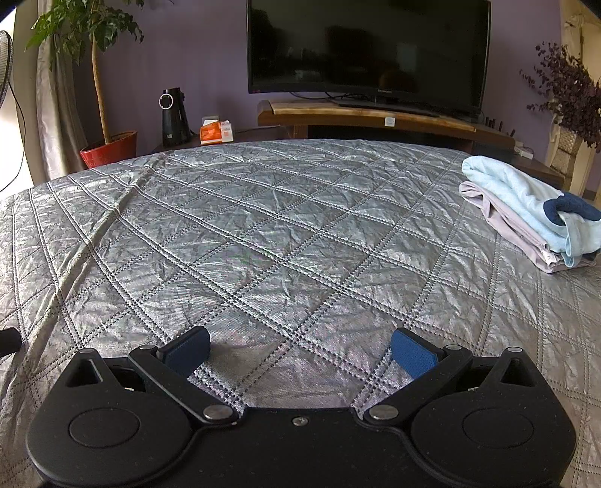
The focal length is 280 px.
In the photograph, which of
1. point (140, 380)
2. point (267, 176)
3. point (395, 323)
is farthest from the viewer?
point (267, 176)

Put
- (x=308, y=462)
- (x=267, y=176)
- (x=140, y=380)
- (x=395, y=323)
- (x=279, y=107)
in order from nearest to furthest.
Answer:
(x=308, y=462), (x=140, y=380), (x=395, y=323), (x=267, y=176), (x=279, y=107)

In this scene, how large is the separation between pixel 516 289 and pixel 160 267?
287 millimetres

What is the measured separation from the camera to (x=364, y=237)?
0.768 ft

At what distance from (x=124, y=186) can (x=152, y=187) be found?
0.068 m

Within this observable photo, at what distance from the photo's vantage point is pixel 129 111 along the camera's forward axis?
3.428ft

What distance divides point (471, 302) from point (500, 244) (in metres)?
0.113

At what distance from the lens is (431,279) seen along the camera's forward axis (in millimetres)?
194

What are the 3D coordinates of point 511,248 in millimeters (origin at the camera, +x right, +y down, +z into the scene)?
(214, -15, 229)

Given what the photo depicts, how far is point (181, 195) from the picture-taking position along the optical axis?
12.13 inches

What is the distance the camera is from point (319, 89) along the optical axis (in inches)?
36.49

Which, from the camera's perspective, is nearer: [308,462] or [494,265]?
[308,462]

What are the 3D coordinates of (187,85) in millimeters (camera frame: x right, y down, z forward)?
(-537, -834, 1046)

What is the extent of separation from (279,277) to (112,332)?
0.122 metres

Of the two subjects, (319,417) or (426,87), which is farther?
(426,87)

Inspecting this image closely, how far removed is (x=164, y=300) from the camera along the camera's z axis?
17.5 centimetres

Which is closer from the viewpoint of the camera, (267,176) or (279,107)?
(267,176)

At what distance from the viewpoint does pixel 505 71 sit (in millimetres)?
1026

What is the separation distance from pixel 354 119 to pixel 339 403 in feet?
3.104

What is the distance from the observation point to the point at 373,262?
210 millimetres

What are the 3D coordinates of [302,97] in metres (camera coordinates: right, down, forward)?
(0.003, -0.726, 1.083)

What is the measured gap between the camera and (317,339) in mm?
155

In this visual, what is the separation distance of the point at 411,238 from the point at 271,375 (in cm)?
17.0
